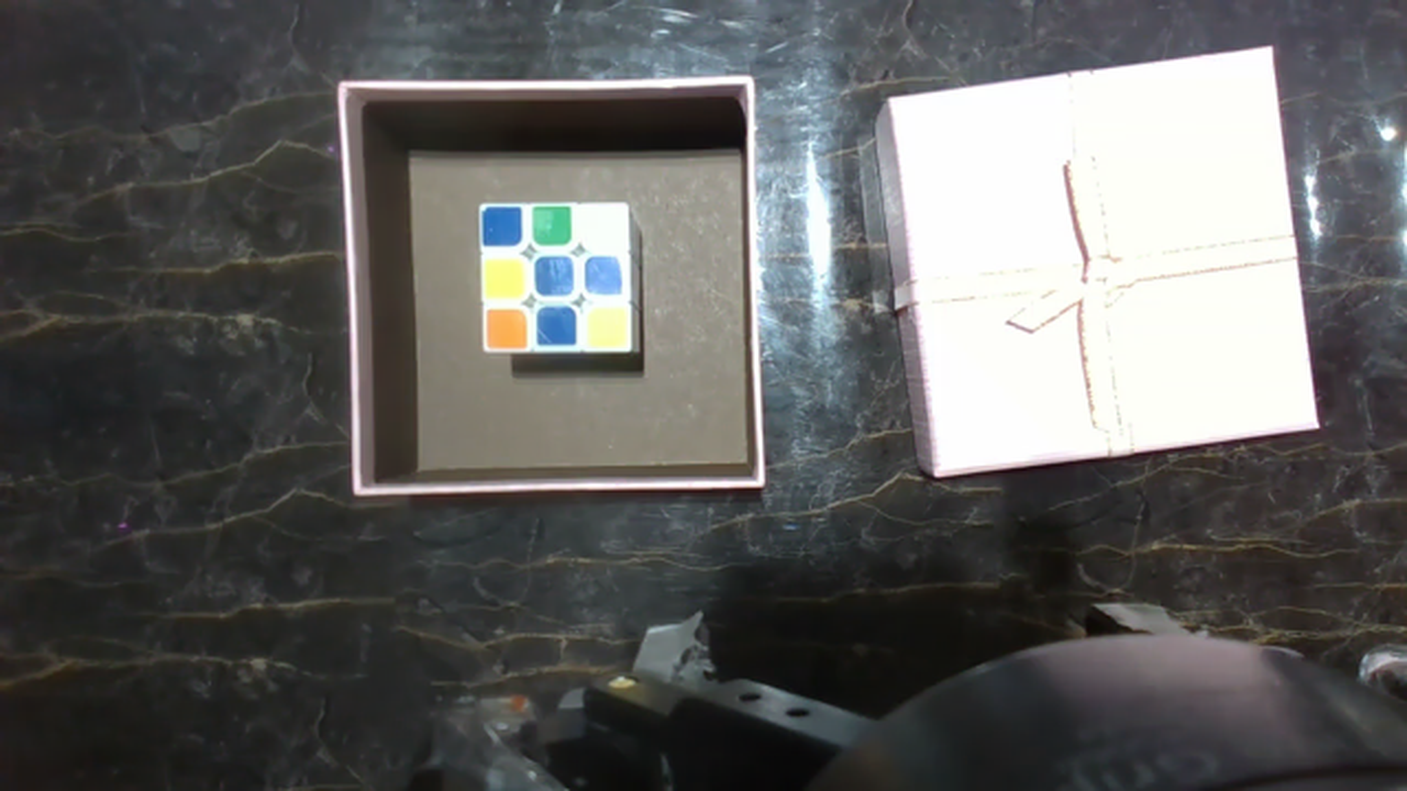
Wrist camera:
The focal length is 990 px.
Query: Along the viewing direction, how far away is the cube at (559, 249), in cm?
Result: The depth is 36.6 cm.
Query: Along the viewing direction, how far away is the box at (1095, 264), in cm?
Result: The depth is 38.8 cm.
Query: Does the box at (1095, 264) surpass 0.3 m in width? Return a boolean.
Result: False
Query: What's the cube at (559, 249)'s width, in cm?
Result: Around 5.7 cm, I'd say.
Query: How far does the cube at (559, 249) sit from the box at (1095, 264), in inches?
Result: I get 8.1 in.
